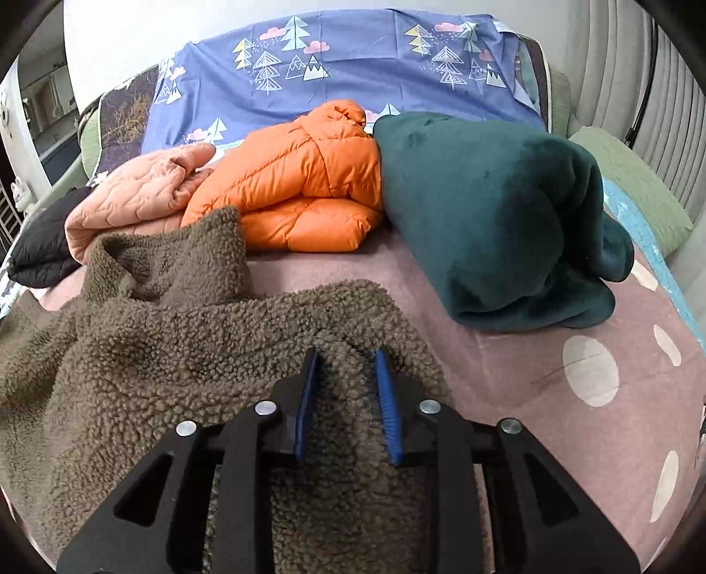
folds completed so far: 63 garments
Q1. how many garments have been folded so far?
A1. 63 garments have been folded so far.

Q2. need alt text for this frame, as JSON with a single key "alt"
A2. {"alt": "Two-jaw gripper over a fuzzy garment, with folded clothes and soft items lined up behind it on a bed-like surface"}

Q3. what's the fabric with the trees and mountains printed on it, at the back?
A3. a blue printed cloth, maybe a sheet

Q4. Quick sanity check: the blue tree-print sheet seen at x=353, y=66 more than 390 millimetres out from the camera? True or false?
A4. True

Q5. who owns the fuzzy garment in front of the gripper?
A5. can't tell from the photo

